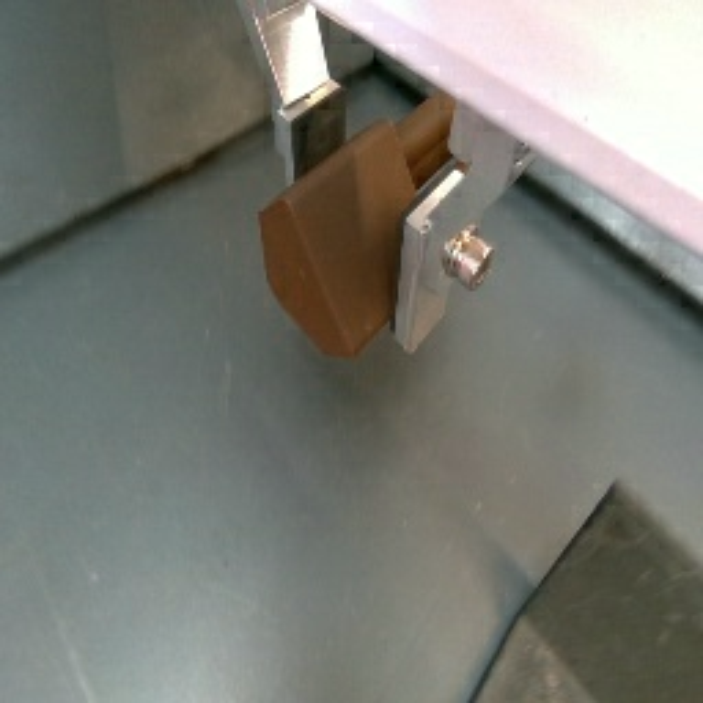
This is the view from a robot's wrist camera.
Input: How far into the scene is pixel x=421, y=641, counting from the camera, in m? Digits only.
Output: 0.129
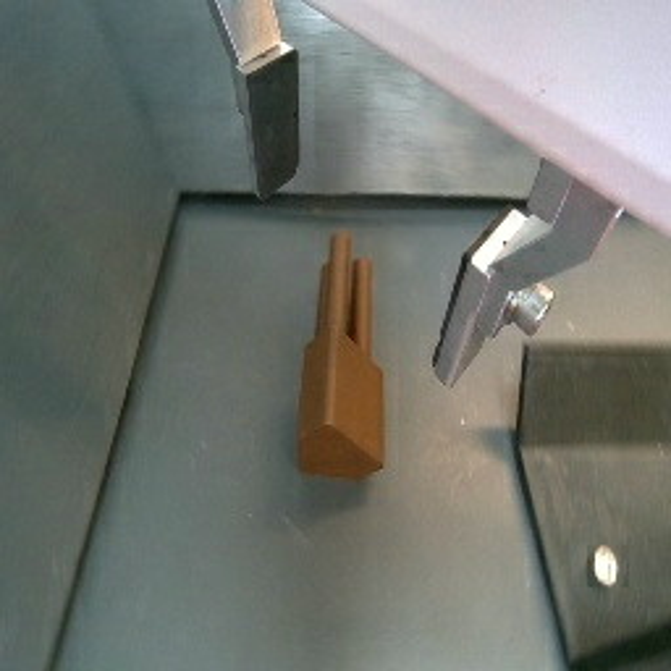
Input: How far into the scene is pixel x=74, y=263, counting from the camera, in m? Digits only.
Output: 0.211
